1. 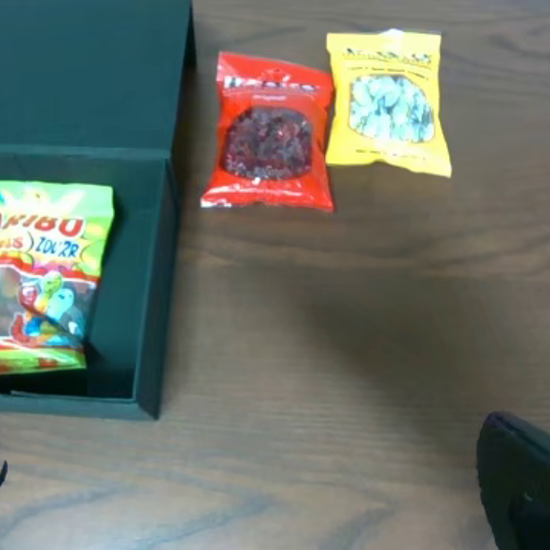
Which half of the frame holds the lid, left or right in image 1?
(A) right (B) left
(B)
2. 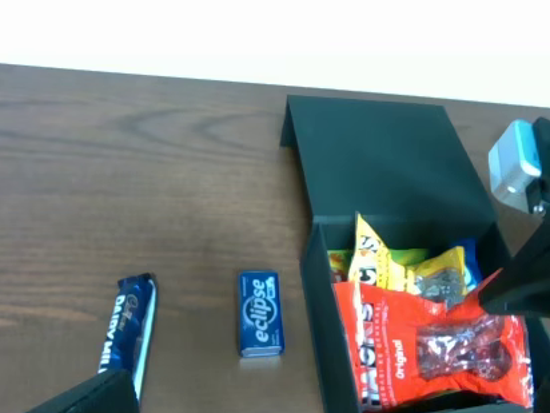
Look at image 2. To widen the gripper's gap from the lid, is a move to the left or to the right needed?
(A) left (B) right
(A)
